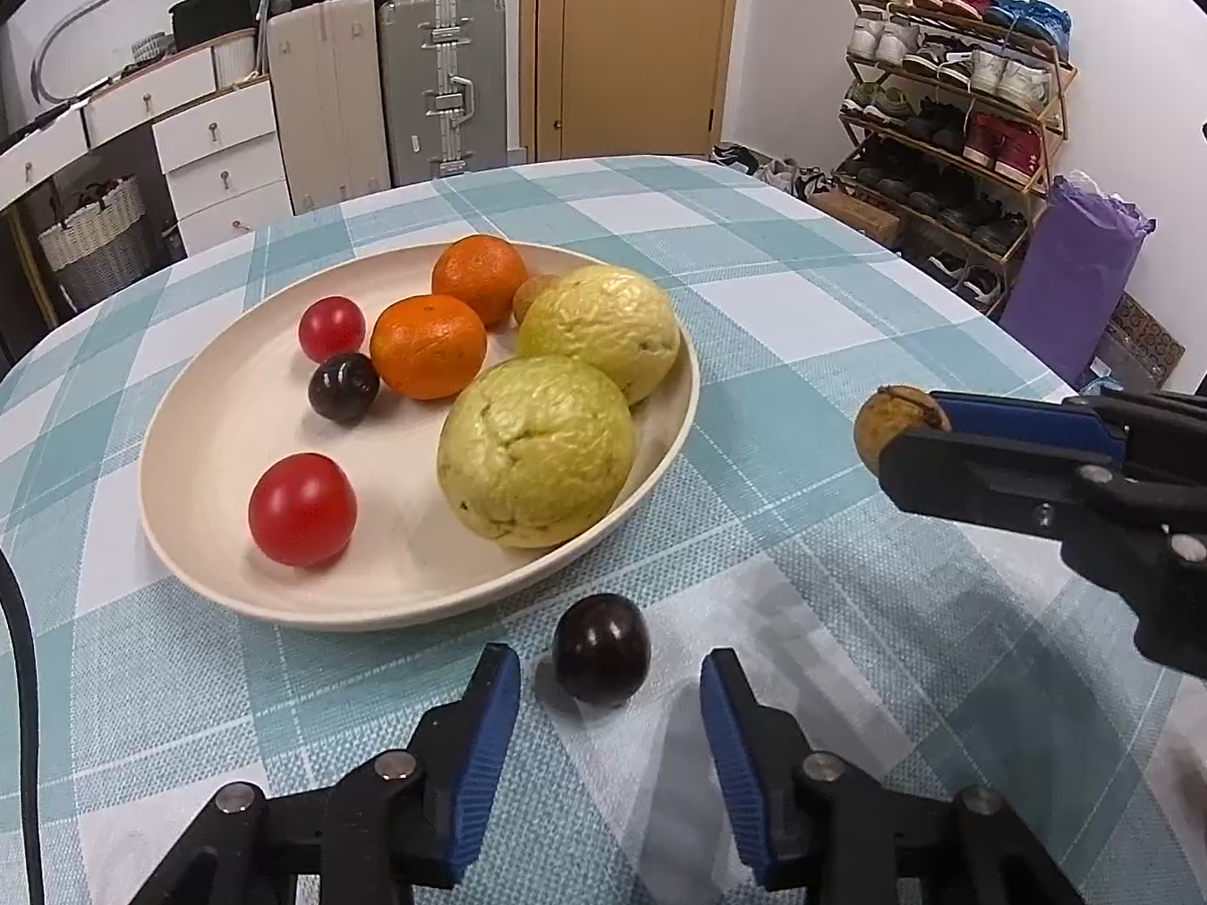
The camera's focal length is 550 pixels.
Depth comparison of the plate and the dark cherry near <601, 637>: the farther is the plate.
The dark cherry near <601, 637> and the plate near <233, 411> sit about 20 centimetres from each other.
